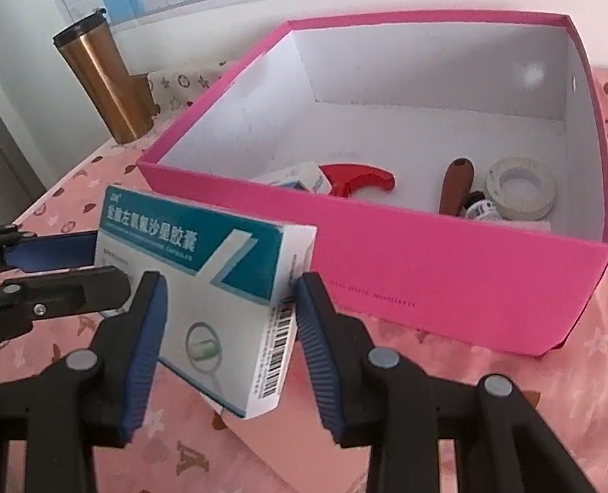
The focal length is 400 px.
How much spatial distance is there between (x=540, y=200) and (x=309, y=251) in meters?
0.228

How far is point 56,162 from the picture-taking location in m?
1.250

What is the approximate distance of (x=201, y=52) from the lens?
0.517m

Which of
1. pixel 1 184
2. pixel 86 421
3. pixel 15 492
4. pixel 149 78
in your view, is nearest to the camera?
pixel 86 421

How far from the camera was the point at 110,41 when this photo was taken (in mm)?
447

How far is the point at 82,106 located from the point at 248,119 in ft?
2.545

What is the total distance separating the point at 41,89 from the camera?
93.0 cm

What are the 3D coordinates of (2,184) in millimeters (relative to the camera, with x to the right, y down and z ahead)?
(-1108, -198, 1167)

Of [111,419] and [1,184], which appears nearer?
[111,419]

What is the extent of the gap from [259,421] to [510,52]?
0.345 m

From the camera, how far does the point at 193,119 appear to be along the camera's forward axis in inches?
11.77

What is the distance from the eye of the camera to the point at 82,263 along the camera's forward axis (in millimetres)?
189

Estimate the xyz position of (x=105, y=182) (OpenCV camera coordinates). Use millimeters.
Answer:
(-255, -78, 466)

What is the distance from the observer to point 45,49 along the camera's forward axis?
0.751 m

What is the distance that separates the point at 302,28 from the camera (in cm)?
37.4

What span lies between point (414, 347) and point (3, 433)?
22.1cm

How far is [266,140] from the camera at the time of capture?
0.388m

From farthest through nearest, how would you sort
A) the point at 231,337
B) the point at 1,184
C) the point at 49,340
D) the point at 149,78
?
the point at 1,184
the point at 149,78
the point at 49,340
the point at 231,337

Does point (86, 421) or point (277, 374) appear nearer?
point (86, 421)

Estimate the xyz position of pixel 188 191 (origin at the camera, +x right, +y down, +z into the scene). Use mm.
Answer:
(-75, -36, 251)

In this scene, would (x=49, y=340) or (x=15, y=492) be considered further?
(x=49, y=340)

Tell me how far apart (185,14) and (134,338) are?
53.5 cm

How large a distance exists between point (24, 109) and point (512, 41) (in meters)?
1.429
